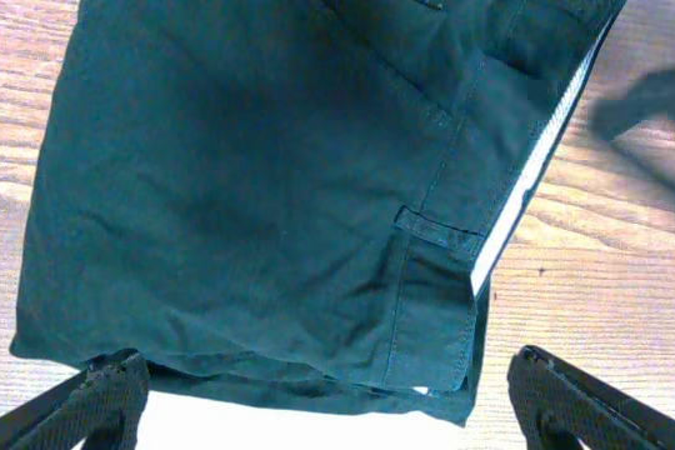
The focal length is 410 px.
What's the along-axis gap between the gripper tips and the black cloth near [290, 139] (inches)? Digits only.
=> 5.5
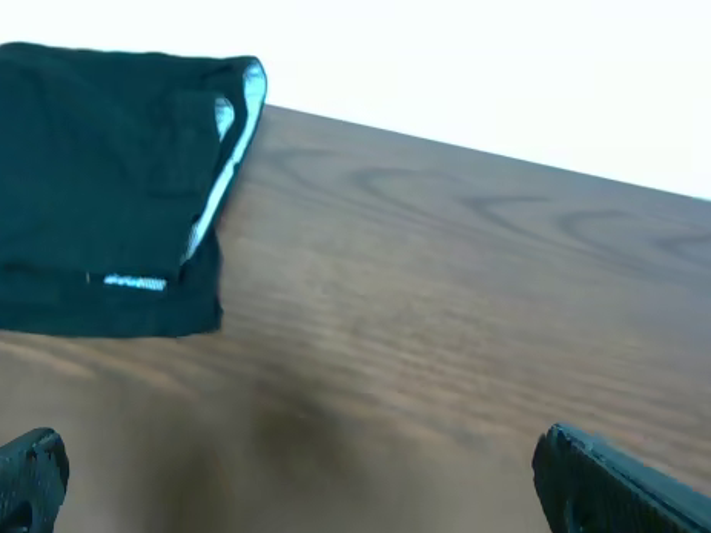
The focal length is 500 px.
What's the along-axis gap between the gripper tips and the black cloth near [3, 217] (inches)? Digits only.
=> 8.7
